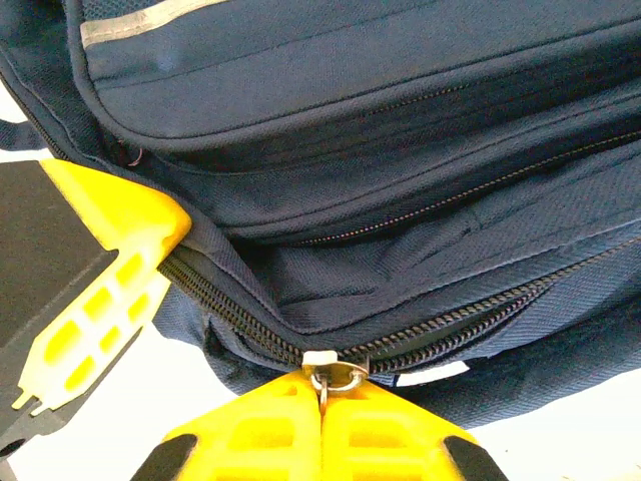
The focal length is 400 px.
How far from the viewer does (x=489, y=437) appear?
0.172 metres

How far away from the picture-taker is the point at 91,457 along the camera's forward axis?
20.4cm

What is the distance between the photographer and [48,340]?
84mm

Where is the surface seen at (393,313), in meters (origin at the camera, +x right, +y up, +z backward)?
(0.017, -0.016, -0.091)

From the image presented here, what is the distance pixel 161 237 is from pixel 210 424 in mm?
55

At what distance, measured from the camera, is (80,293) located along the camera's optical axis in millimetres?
88

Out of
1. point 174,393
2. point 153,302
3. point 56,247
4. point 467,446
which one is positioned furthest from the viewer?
point 174,393

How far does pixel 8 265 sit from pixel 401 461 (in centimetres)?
8.7

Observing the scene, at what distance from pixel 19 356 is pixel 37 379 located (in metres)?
0.011

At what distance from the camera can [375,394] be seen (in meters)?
0.079

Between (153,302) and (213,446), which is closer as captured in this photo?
(213,446)

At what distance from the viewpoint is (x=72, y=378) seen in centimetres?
9.9

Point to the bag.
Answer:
[401, 120]

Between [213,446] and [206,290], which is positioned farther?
[206,290]

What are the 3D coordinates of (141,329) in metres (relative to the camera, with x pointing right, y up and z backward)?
(-0.057, -0.027, -0.126)

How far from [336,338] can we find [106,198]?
6.7 centimetres

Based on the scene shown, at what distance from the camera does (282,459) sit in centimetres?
5.8

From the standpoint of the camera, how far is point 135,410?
0.204 metres
